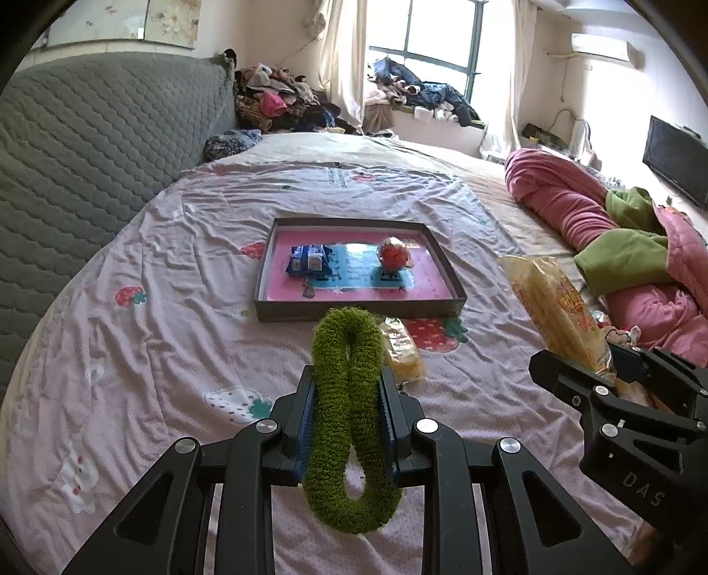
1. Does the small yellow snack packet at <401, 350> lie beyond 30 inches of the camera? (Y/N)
N
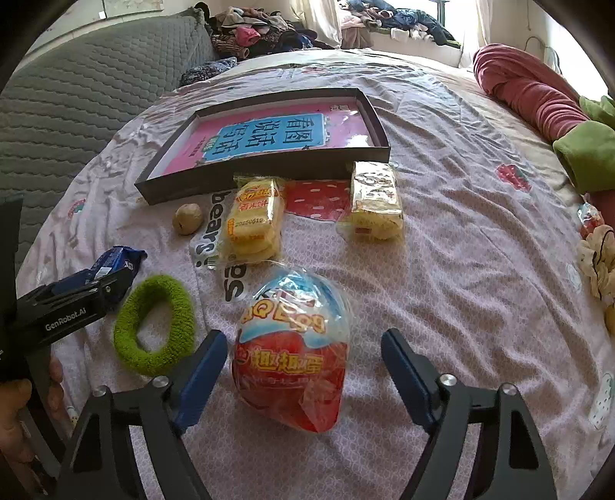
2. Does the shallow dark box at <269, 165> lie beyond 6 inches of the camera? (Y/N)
Y
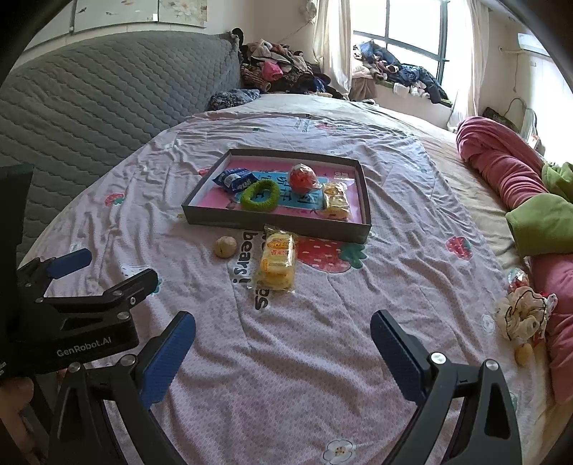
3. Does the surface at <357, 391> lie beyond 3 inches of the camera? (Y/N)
Y
